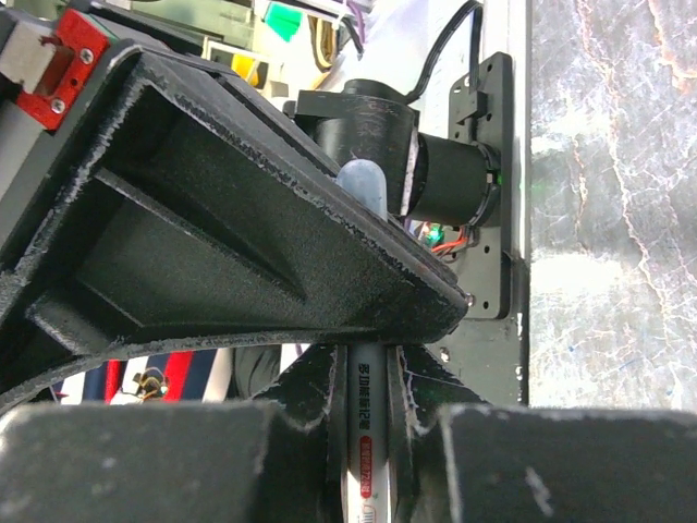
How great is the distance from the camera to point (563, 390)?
10.65 inches

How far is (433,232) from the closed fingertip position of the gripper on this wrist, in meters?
0.256

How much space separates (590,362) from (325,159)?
209 mm

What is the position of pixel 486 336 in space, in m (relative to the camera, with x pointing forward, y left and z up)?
(0.337, -0.100, -0.054)

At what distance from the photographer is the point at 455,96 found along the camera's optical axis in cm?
38.8

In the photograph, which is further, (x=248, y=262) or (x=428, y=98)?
(x=428, y=98)

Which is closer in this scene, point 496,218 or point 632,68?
point 632,68

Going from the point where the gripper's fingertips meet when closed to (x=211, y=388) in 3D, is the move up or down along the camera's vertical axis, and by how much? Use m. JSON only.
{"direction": "down", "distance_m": 0.257}

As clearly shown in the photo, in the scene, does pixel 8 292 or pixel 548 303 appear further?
pixel 548 303

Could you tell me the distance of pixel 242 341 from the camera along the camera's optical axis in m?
0.111

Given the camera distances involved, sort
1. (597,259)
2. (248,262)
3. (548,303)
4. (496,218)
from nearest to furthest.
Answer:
(248,262), (597,259), (548,303), (496,218)

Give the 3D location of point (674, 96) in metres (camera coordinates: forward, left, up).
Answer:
(0.225, -0.163, 0.083)

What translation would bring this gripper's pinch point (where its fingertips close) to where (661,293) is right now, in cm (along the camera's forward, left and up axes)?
(7.2, -14.6, 0.1)

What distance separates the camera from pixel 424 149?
31.2 centimetres

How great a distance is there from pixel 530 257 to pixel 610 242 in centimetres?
6.0

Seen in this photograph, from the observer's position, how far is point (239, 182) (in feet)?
0.328

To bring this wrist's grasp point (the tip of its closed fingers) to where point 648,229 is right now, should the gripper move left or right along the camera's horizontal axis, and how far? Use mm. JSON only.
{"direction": "right", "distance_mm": 146}

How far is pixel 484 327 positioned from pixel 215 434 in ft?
1.071

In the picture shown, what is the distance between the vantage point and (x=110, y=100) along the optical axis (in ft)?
0.280

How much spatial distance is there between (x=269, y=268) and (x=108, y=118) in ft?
0.139

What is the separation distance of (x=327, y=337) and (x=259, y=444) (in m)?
0.079

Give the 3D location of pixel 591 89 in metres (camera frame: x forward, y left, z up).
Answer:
(0.273, -0.146, 0.103)

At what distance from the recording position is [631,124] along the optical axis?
0.246 metres

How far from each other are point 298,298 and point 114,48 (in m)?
0.059

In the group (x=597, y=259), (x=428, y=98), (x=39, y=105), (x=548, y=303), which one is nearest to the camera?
(x=39, y=105)

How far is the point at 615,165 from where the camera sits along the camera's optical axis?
0.828 ft

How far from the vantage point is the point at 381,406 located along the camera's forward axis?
7.3 centimetres
